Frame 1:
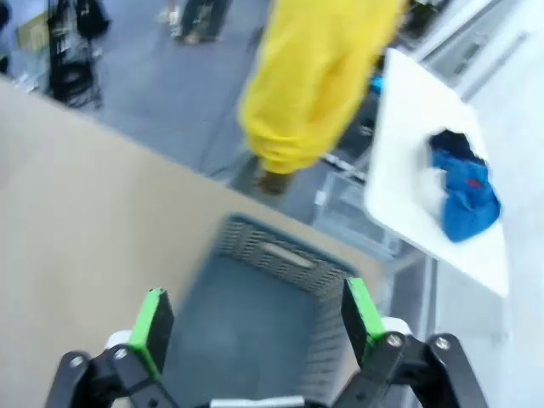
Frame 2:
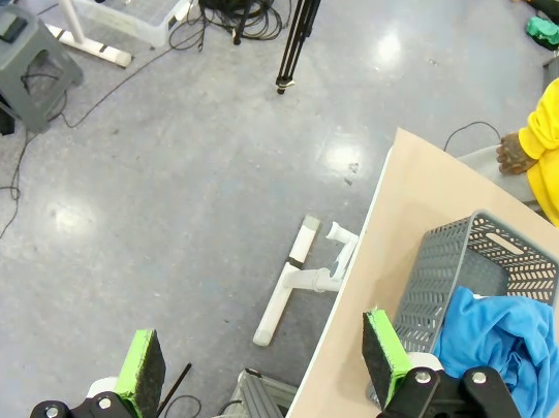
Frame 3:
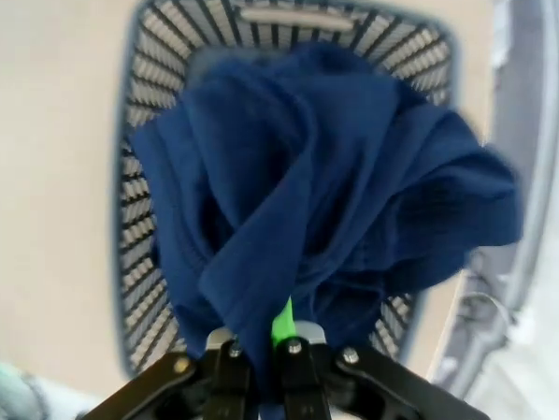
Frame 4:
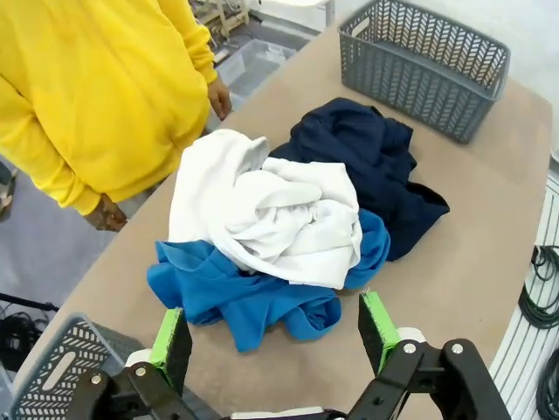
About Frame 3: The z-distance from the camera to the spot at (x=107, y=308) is 36.4 centimetres.
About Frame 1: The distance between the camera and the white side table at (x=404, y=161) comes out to 84.4 centimetres.
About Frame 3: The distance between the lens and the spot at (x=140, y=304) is 25.8 centimetres.
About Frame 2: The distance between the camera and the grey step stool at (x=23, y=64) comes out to 98.9 centimetres.
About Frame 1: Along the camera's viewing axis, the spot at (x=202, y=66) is 214.9 centimetres out.
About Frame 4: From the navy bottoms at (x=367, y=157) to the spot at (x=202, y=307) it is 25.4 centimetres.
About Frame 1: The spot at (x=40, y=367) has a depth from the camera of 32.0 centimetres.
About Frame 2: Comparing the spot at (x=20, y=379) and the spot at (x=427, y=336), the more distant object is the spot at (x=20, y=379).
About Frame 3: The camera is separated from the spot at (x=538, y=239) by 120.1 centimetres.
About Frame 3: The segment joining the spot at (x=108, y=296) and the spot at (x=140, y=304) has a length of 13.7 centimetres.
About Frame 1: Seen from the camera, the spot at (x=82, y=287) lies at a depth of 40.7 centimetres.
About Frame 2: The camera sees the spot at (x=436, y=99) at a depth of 166.8 centimetres.
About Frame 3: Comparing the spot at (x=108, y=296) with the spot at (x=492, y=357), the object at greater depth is the spot at (x=492, y=357).
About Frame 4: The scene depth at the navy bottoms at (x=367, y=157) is 34.4 centimetres.
